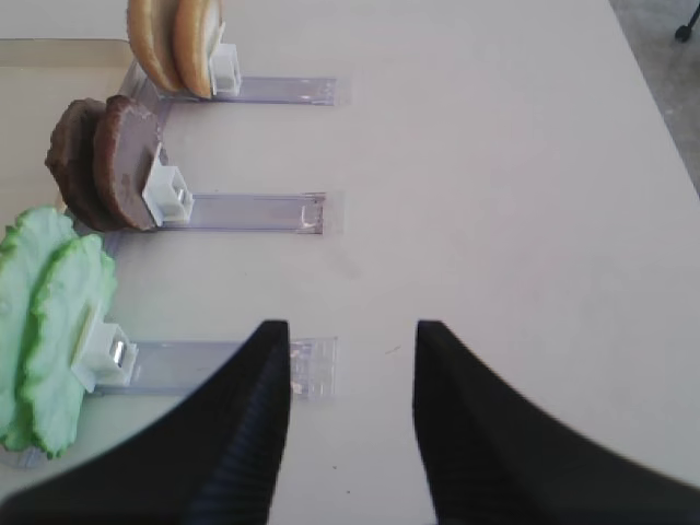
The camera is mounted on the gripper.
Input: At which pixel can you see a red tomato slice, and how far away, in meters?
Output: There isn't a red tomato slice in this view.
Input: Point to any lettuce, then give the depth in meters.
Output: 49,317, 0.231m
